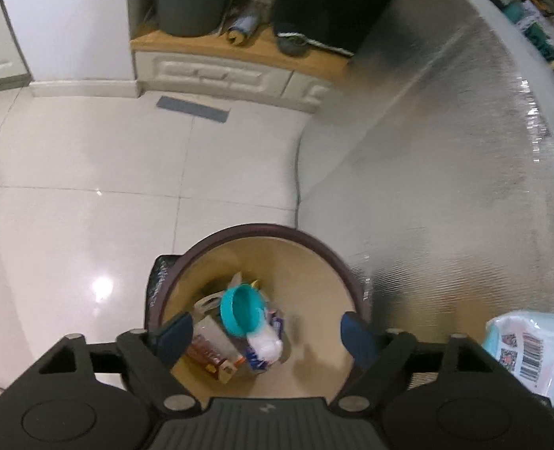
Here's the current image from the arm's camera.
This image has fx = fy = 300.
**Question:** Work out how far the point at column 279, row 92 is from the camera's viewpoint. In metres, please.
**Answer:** ~0.931 metres

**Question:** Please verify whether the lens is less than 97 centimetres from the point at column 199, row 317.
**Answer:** Yes

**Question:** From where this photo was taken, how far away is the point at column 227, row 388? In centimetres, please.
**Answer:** ~37.6 centimetres

